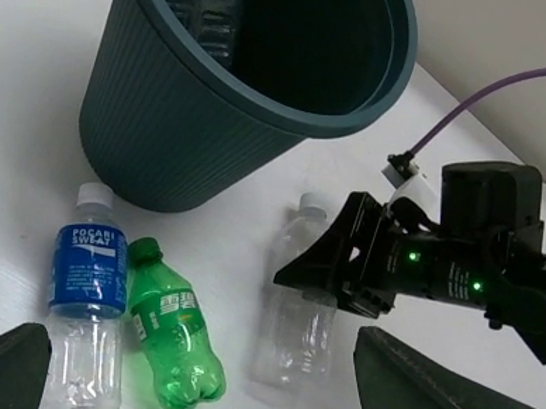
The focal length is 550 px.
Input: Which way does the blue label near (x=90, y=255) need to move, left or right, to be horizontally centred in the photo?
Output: Right
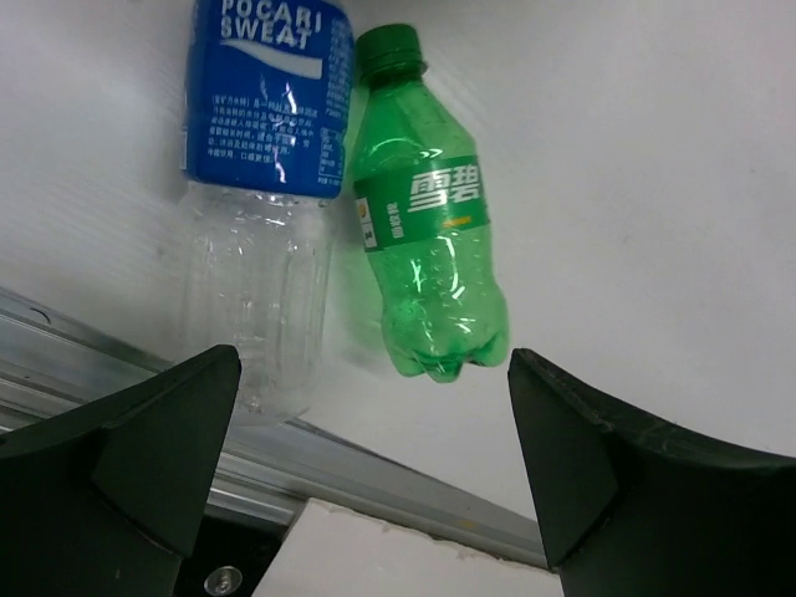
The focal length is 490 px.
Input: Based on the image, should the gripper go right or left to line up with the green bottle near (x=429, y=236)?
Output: Right
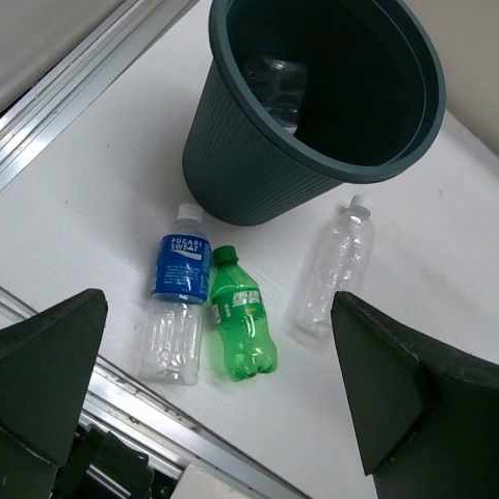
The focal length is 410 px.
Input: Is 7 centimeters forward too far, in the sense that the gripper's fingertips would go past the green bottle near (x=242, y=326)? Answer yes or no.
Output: No
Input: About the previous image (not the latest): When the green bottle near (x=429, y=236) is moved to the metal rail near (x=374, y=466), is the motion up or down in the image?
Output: Down
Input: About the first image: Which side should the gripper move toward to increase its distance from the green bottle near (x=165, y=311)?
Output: Right
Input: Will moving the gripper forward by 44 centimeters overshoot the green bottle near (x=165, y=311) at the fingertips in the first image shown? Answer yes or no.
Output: Yes
